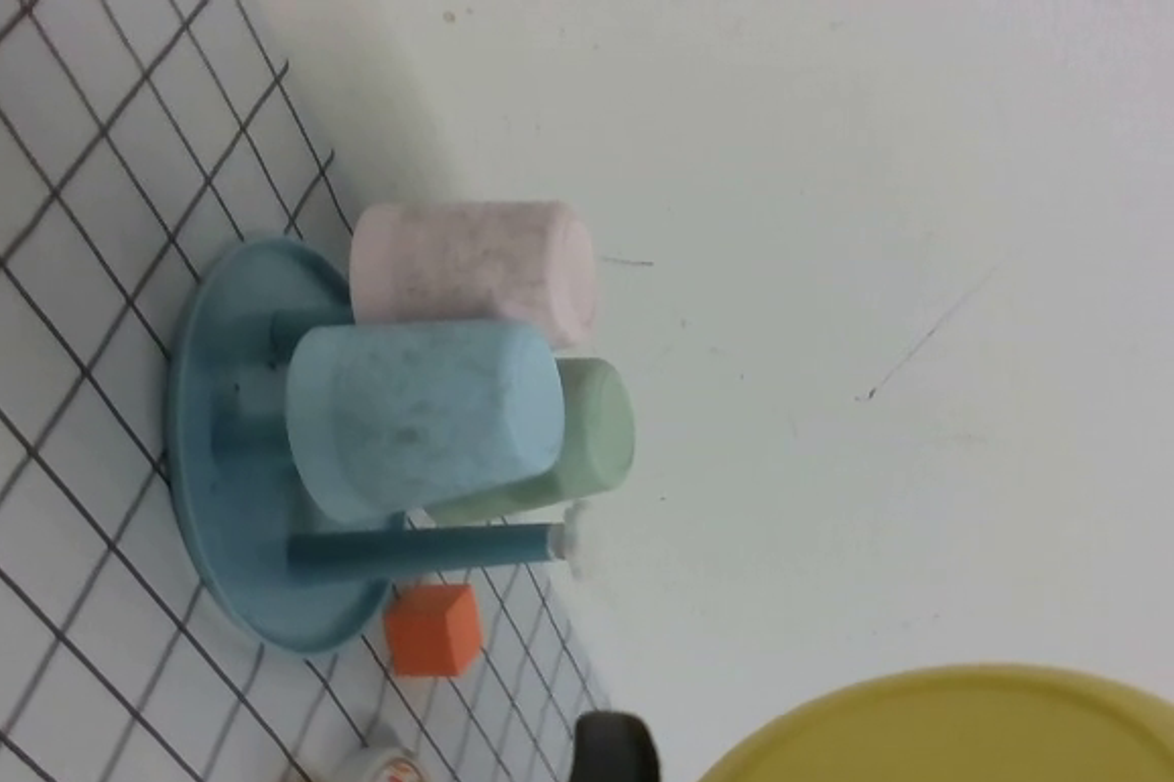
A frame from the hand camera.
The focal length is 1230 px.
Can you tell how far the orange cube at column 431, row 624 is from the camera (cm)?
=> Depth: 57.4 cm.
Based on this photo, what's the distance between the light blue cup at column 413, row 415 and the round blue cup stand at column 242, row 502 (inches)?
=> The distance is about 4.1 in.
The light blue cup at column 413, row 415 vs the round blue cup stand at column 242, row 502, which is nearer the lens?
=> The light blue cup is in front.
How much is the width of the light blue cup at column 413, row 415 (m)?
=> Best guess: 0.063 m.
